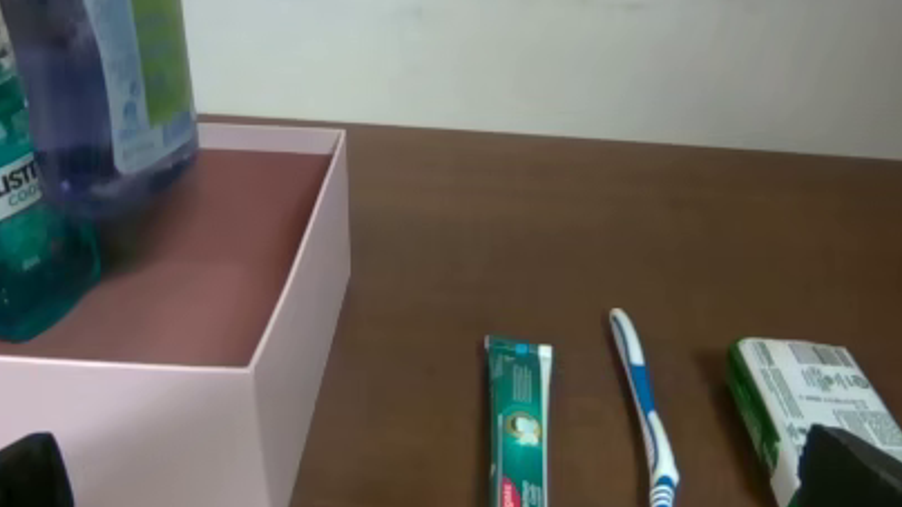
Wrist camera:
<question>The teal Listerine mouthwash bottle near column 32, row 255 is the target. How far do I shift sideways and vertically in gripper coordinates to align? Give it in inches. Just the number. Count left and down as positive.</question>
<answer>[7.6, 3.9]</answer>
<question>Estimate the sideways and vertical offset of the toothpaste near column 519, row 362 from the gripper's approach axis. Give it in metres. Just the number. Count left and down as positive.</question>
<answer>[-0.048, 0.142]</answer>
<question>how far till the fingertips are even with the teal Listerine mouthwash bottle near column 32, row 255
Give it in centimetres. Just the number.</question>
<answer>24.4</answer>
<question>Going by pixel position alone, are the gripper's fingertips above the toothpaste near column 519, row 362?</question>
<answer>no</answer>
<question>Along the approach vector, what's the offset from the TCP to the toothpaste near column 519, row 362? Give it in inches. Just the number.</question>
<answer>8.5</answer>
